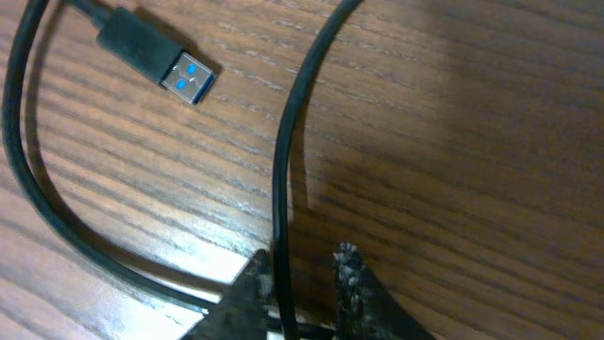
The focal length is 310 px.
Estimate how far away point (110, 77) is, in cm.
10.7
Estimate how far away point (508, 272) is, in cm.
9.4
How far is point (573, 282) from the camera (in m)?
0.093
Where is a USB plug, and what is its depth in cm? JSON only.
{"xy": [128, 37], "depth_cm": 10.0}
